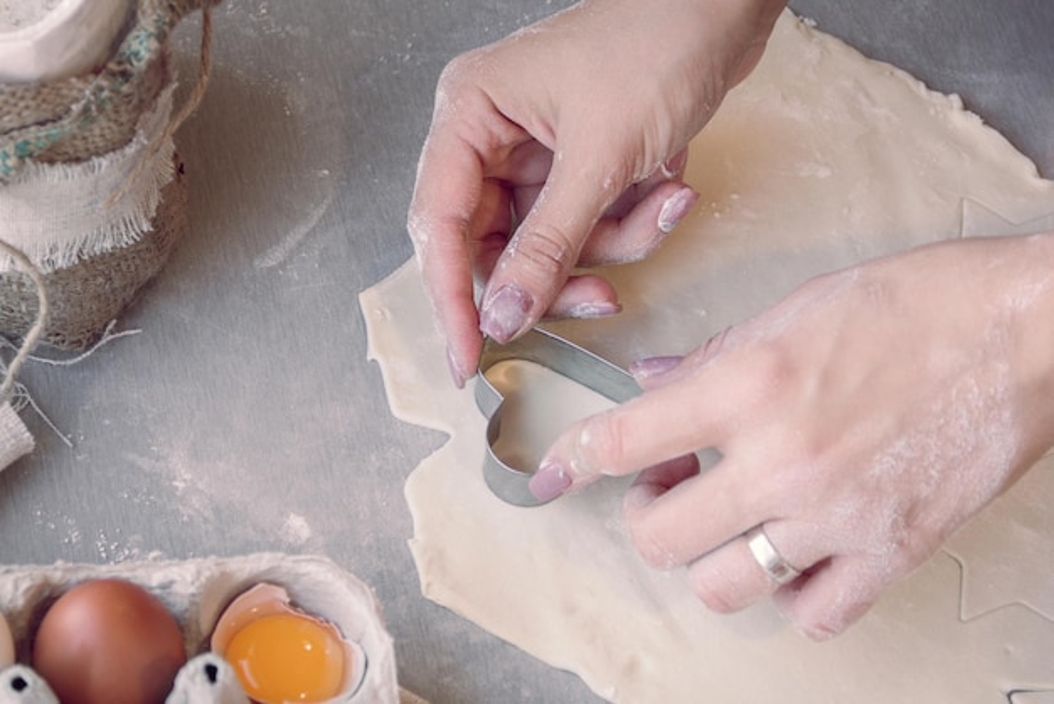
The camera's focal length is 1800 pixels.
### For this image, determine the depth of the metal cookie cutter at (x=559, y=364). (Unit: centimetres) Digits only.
56.3

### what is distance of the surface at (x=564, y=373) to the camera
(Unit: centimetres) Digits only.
56.6

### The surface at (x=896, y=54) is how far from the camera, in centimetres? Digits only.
65.6

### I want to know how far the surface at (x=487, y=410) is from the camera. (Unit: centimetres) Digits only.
55.4

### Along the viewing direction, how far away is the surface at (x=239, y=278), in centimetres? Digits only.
58.2

